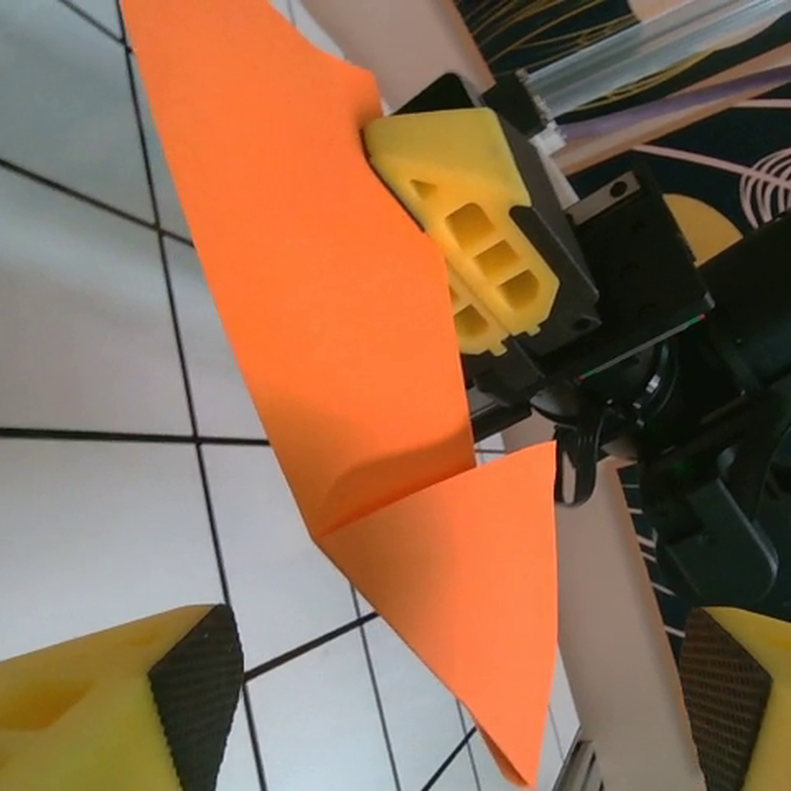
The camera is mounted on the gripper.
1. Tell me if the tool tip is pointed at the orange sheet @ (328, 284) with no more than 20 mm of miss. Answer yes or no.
no
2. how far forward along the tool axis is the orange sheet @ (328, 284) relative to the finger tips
roughly 0.051 m
